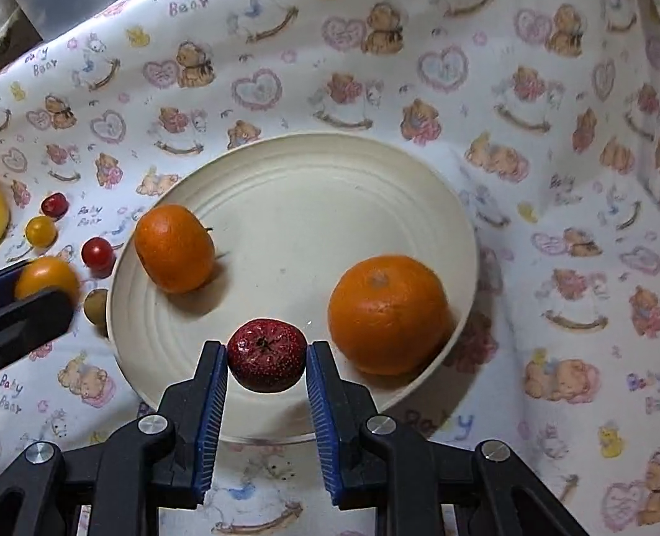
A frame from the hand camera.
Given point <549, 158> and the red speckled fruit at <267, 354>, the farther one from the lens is point <549, 158>.
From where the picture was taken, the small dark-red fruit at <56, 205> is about 10.9 inches away.
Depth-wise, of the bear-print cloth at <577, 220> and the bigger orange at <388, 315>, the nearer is the bigger orange.
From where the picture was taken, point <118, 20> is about 7.5 inches away.
